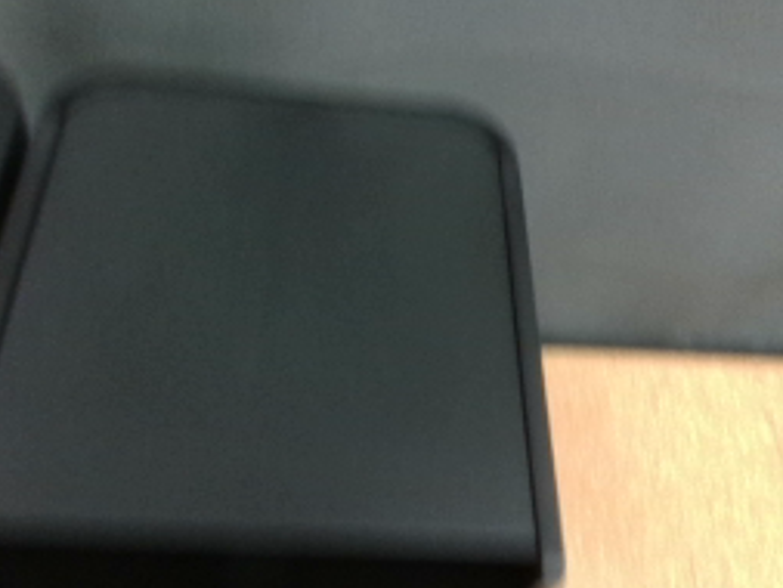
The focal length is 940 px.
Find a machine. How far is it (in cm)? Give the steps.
Position in the image: (255, 338)
Opposite edges: (1, 348), (536, 348)
Apparent span = 536 - 1 = 535 px
Physical span ≈ 11.3 cm
Depth = focal length · physical span / apparent span = 940 · 11.3 / 535 = 19.9 cm
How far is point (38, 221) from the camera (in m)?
0.212
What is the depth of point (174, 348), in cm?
19.8
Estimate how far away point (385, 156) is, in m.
0.240
